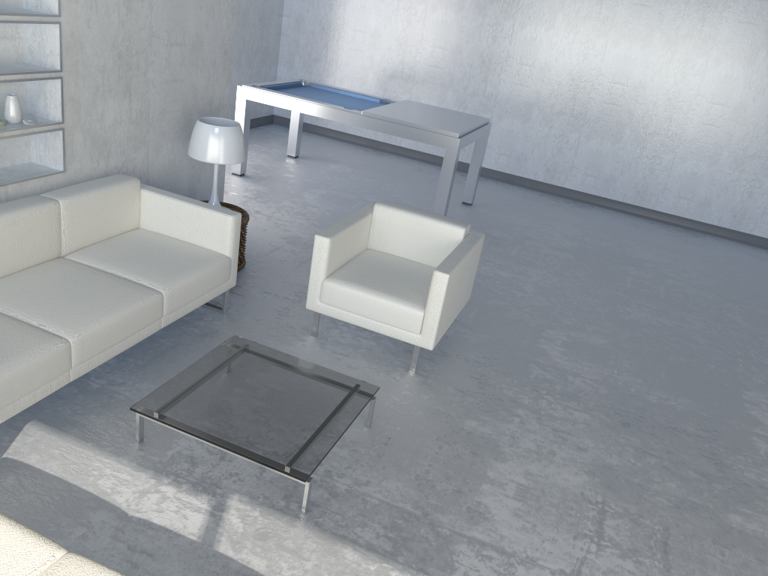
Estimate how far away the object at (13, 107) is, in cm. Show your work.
Edge pixels: (13, 94), (13, 124)
Real span ≈ 14.1 cm
Apparent span = 124 − 94 = 30 px
Focal length ≈ 670 px
Distance = focal length × real span ÷ apparent span = 670 × 14.1 ÷ 30 = 314.9 cm
